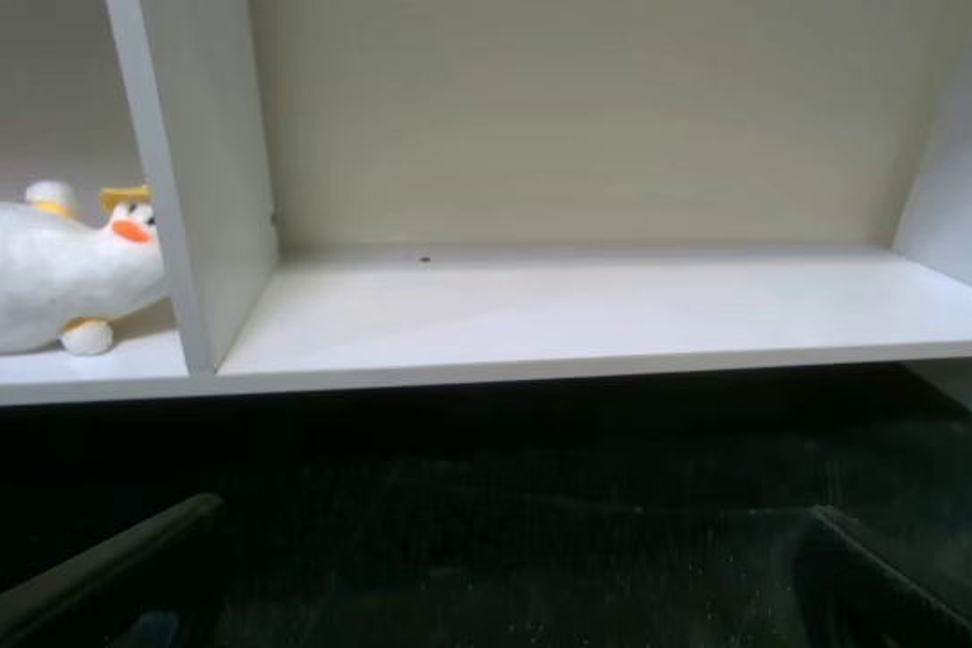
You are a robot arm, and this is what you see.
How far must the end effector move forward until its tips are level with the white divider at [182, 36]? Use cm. About 22.7 centimeters.
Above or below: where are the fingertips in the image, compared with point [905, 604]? Above.
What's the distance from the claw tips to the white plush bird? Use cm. About 29.7 centimeters.
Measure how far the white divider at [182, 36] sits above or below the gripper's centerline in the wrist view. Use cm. 6.5 centimeters up.
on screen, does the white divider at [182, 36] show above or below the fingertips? Above.
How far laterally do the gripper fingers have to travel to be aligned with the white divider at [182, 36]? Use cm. 15.8 centimeters to the left.
